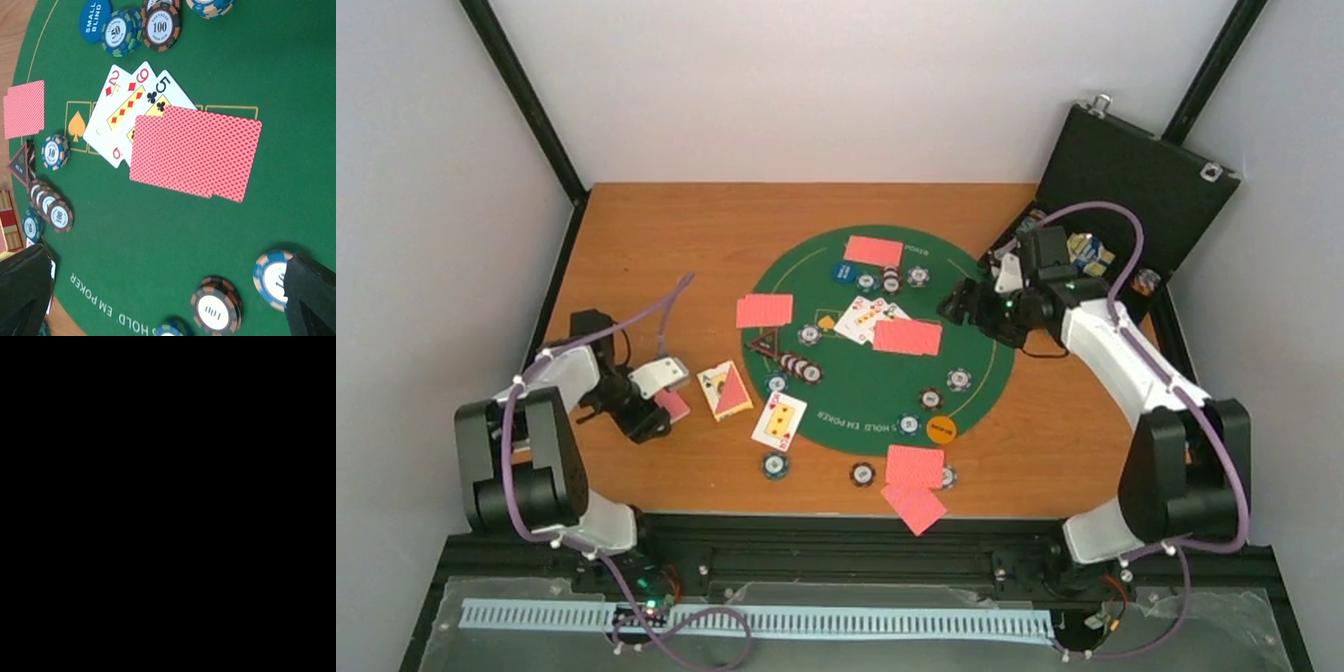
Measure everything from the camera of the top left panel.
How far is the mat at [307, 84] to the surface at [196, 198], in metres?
Roughly 0.119 metres.

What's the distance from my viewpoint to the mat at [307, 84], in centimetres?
The mat at [307, 84] sits about 18.4 centimetres away.

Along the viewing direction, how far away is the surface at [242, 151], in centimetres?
It's about 20.9 centimetres away.

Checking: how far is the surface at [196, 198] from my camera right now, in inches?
The surface at [196, 198] sits about 9.1 inches away.

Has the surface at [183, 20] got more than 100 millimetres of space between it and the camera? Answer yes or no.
yes

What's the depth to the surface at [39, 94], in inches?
The camera is 13.8 inches from the surface at [39, 94].

